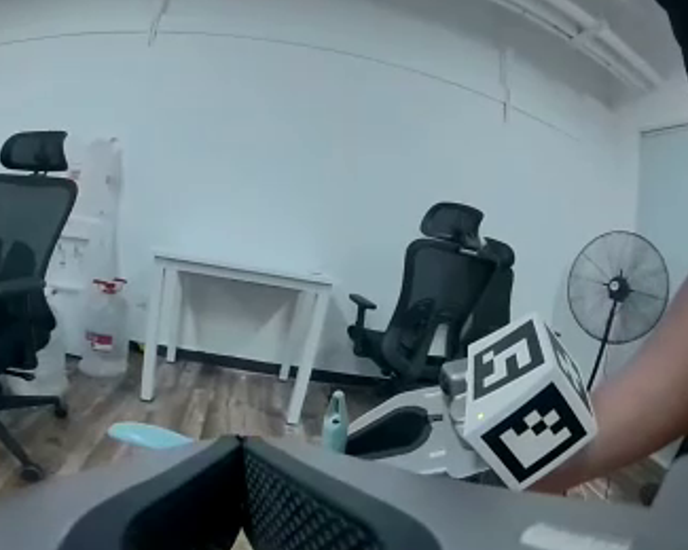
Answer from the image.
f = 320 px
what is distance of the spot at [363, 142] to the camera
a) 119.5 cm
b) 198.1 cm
b) 198.1 cm
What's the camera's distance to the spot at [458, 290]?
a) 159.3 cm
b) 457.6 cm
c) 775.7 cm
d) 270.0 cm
a) 159.3 cm
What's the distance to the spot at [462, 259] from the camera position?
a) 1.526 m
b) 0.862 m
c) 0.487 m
a) 1.526 m
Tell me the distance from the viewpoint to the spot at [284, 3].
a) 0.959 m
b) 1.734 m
b) 1.734 m
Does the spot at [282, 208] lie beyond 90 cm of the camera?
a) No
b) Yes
b) Yes
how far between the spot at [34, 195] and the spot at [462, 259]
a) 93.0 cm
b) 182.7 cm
b) 182.7 cm
